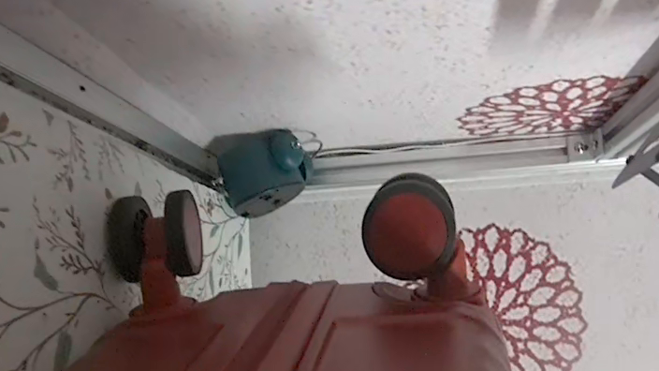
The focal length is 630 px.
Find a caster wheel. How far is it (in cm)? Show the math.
Location: (411, 213)
Edges: (400, 175), (417, 279)
Size in pixels = sqrt((417 - 400)^2 + (279 - 175)^2) = 105 px
Real size: about 6.1 cm
Depth = focal length * real size / size in pixels = 630 * 6.1 / 105 = 36.6 cm
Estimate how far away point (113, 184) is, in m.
0.425
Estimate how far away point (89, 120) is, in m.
0.404
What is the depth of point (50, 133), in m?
0.358
